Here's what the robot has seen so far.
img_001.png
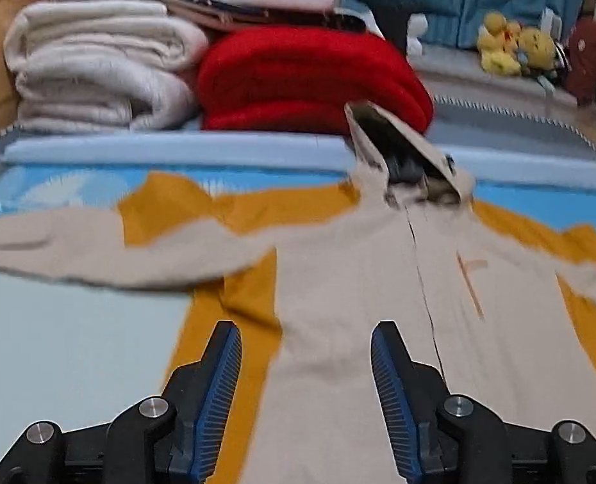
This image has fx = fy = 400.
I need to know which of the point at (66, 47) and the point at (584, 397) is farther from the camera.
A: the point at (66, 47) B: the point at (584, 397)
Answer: A
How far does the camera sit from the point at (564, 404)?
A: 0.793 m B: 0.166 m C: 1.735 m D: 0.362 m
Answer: D
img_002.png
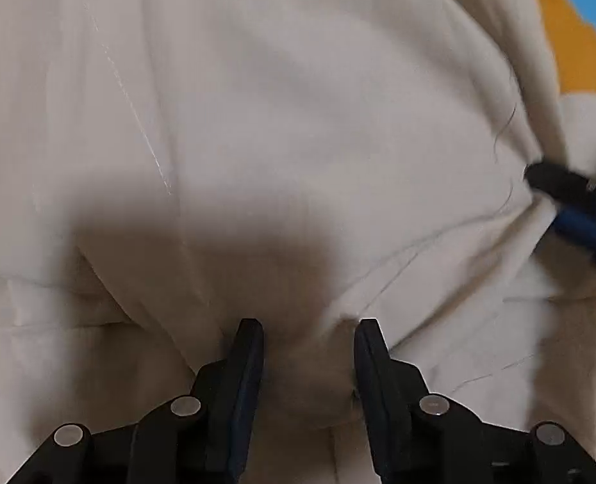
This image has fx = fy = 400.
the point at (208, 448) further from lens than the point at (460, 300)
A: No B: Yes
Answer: A
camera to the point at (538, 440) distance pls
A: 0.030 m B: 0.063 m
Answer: B
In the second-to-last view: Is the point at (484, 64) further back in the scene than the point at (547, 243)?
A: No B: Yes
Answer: B
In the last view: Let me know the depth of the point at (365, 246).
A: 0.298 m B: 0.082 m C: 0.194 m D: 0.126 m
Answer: D
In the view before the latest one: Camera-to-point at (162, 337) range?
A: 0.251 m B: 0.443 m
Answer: B
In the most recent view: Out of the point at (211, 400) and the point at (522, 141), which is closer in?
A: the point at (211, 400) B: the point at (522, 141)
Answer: A
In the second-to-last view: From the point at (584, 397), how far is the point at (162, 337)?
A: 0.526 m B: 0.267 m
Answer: A
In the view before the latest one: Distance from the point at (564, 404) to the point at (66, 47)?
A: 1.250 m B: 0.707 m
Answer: A
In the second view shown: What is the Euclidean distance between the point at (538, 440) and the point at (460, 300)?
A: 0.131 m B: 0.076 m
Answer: B
